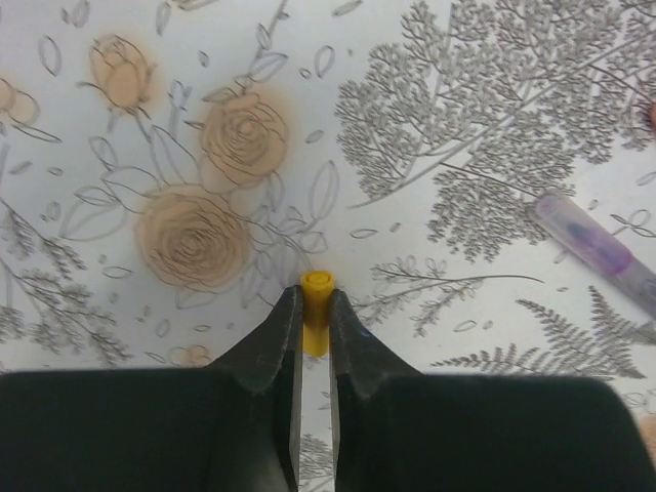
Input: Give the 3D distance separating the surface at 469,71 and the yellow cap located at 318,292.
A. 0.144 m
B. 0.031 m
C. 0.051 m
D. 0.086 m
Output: D
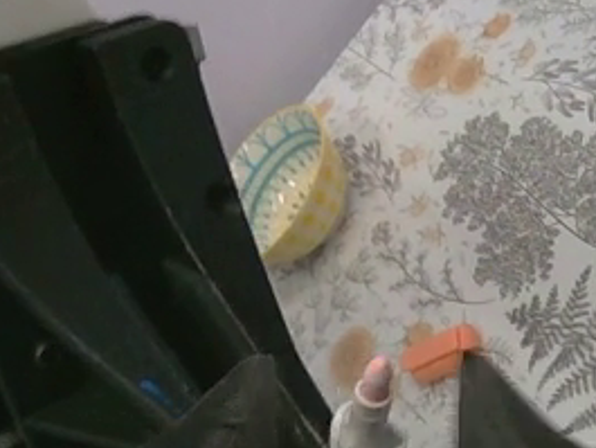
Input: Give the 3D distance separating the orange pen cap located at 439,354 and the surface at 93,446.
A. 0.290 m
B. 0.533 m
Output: A
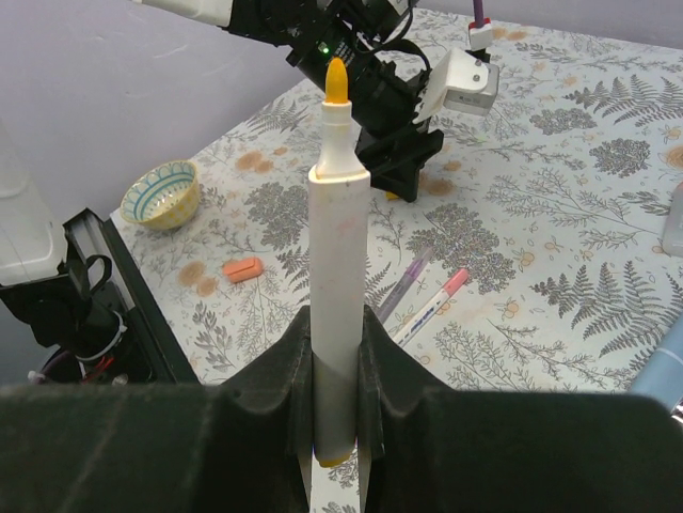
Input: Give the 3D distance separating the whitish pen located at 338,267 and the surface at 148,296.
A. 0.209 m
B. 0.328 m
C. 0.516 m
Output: C
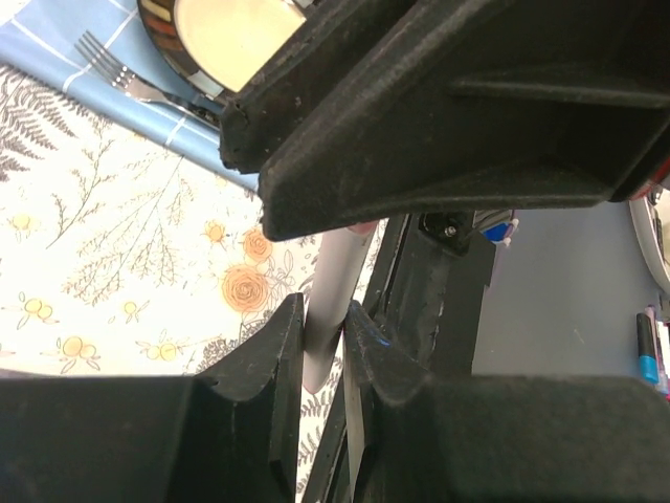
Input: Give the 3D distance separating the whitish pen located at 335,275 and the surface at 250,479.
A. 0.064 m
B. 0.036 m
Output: A
